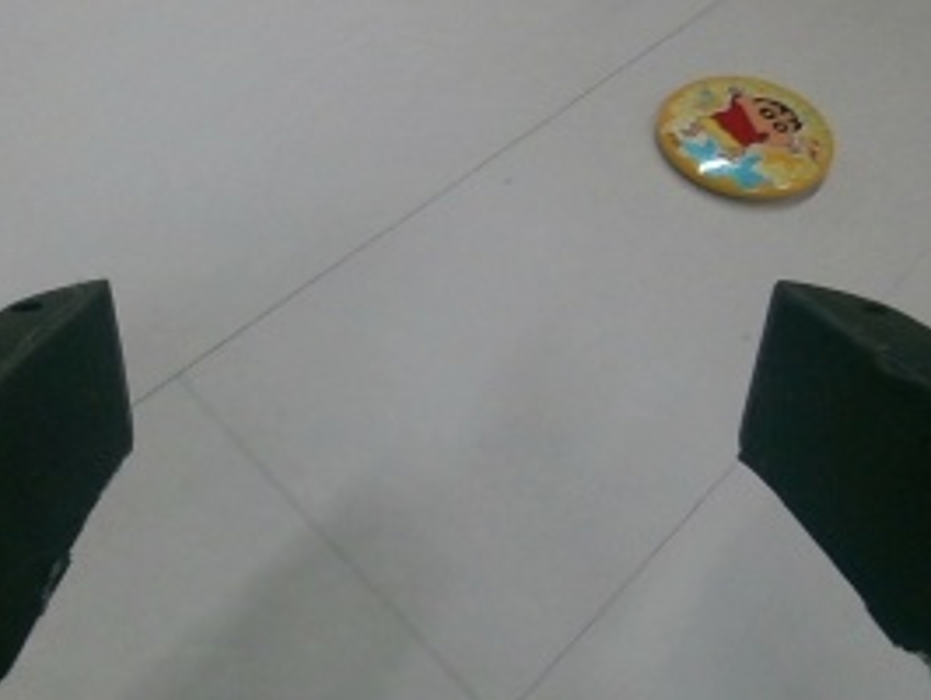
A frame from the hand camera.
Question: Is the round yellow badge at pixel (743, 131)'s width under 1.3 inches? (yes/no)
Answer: no

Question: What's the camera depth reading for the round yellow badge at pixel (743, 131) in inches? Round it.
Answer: around 8 inches

